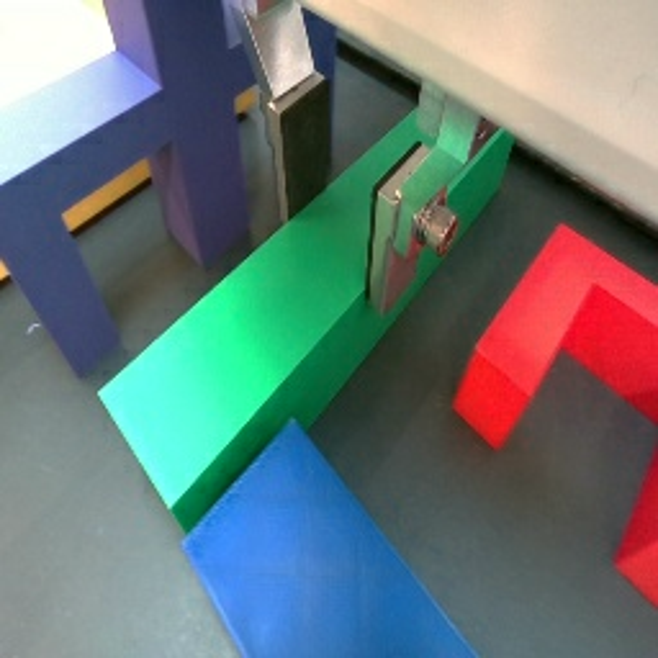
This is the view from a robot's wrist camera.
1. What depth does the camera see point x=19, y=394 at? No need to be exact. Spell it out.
one hundred fifty-six millimetres
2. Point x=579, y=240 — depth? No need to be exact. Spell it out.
one hundred fifty-eight millimetres
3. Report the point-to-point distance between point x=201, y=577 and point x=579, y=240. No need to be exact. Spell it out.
one hundred sixty-two millimetres
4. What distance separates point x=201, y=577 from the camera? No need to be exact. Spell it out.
ninety-three millimetres
